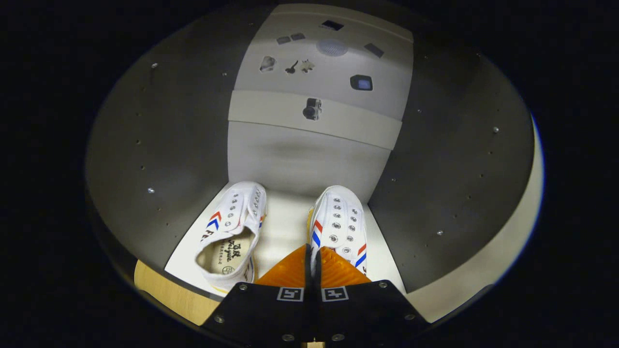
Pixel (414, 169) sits 21.6 cm from the camera.
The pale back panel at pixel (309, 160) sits 31.1 cm from the camera.
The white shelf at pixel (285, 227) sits 25.7 cm from the camera.
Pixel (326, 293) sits 6.1 cm from the camera.
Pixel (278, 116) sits 26.5 cm from the camera.
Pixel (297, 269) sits 9.7 cm from the camera.
